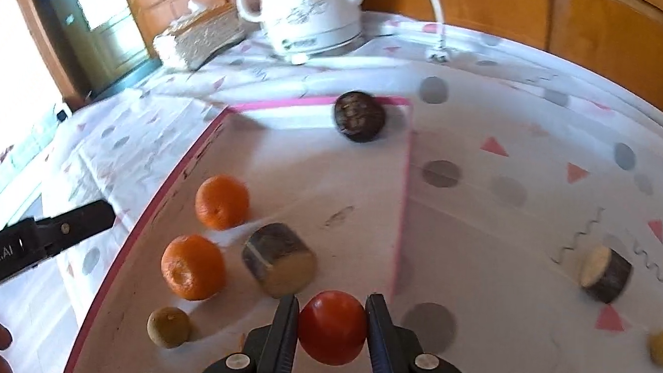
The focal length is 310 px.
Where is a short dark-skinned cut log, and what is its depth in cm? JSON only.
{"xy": [280, 264], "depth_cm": 15.6}
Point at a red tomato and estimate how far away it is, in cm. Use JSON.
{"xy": [332, 328], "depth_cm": 10.2}
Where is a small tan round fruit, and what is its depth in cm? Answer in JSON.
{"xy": [169, 326], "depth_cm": 15.4}
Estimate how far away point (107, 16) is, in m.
2.426
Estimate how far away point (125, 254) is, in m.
0.193
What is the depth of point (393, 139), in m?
0.253
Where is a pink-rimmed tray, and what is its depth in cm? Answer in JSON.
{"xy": [396, 220], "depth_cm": 20.1}
